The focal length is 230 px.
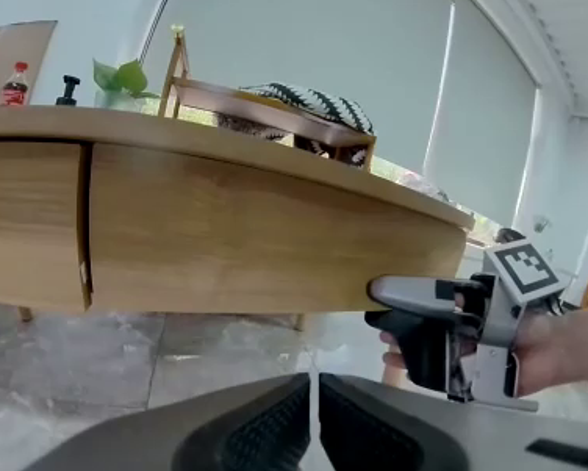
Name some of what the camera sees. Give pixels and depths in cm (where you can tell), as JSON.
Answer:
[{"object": "wooden rack", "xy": [271, 111], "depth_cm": 66.6}, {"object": "bottle", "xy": [14, 86]}, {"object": "plant", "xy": [122, 80]}]

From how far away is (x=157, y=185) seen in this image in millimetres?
137

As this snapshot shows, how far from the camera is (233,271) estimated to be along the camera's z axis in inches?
6.39

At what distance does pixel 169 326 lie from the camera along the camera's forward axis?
1.966 ft

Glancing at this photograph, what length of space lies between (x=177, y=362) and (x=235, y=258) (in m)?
0.475

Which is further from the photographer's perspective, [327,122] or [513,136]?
[513,136]

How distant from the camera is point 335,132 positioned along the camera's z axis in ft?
2.445

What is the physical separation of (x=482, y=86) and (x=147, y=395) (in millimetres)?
2613

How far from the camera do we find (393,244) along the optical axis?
0.209m

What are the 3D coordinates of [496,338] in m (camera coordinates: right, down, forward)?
(0.150, 0.074, 0.128)

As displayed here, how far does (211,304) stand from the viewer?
0.163m

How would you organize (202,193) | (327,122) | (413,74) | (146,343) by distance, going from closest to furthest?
(202,193) < (146,343) < (327,122) < (413,74)

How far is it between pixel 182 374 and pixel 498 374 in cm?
54.8

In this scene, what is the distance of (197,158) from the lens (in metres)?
0.130

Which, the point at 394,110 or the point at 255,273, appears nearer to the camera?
the point at 255,273

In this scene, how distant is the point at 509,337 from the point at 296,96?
2.265 feet

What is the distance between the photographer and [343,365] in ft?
1.864

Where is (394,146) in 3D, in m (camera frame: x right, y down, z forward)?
(0.597, -0.553, 1.325)
